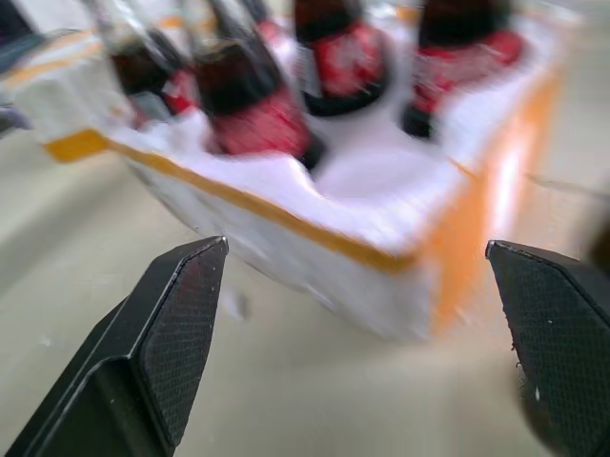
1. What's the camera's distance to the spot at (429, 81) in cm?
The photo places the spot at (429, 81) at a depth of 18.1cm.
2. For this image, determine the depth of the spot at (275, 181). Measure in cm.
The depth at the spot at (275, 181) is 16.5cm.
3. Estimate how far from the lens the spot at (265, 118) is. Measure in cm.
The distance from the camera to the spot at (265, 118) is 18.6cm.
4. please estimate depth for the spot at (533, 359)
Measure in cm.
The distance from the camera to the spot at (533, 359) is 7.9cm.
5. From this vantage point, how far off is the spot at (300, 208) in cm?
The spot at (300, 208) appears at a camera distance of 14.4cm.
